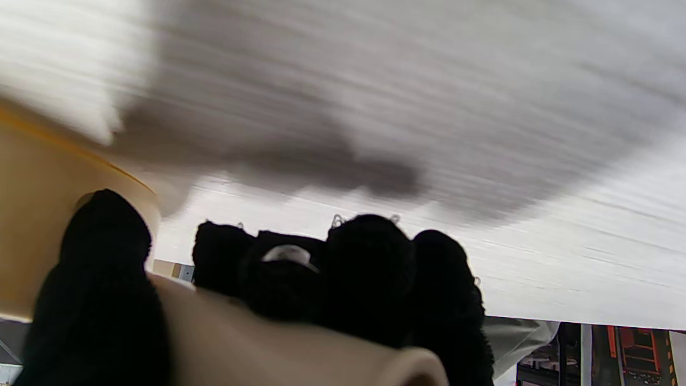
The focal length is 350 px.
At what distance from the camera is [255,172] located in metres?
0.10

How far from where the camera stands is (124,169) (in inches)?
4.32

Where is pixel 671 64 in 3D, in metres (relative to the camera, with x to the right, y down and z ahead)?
(0.043, -0.017, 0.051)

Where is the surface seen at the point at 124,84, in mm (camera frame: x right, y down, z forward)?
(-45, -22, 69)

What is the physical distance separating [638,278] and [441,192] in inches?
5.24

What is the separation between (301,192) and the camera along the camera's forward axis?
11.7 cm

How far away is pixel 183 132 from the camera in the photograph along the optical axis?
0.09m

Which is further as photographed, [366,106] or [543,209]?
[543,209]

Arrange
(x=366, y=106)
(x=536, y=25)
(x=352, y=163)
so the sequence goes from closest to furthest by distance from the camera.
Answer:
(x=536, y=25) → (x=366, y=106) → (x=352, y=163)

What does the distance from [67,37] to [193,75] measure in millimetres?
22

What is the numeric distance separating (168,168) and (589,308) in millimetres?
315

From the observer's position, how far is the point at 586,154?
0.07 metres

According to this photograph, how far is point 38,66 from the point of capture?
0.07 m

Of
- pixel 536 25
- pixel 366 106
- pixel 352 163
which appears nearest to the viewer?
pixel 536 25

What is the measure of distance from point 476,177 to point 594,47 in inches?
1.73

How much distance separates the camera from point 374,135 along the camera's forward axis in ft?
0.25

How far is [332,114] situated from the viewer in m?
0.07

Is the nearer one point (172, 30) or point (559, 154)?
point (172, 30)

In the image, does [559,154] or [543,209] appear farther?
[543,209]

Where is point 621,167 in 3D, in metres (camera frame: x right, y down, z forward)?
(0.057, -0.005, 0.077)

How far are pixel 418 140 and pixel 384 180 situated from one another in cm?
2.4

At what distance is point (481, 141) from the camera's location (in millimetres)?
75

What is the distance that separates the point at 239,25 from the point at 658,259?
16.5 cm
